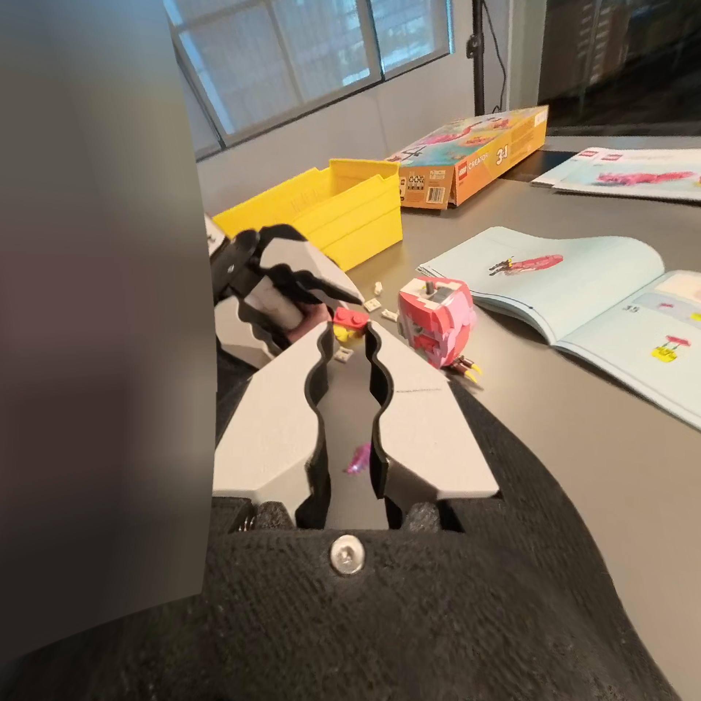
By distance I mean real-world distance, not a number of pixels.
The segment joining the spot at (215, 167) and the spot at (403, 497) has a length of 304.8 cm.
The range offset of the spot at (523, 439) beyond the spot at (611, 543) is 4.8 cm.
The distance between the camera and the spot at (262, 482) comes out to 6.5 cm.
